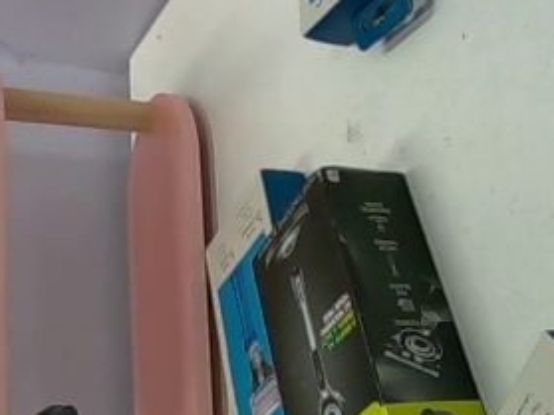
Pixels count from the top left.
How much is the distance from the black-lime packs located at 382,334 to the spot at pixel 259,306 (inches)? 6.5 in or so.
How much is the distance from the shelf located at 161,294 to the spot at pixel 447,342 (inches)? 15.7 in or so.
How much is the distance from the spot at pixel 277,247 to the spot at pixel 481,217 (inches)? 4.9 in or so.
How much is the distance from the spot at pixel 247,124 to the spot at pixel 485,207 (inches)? 11.7 in or so.
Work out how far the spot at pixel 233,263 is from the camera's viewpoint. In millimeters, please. About 565 mm from the camera.
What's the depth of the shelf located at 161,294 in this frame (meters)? Maybe 0.729 m.
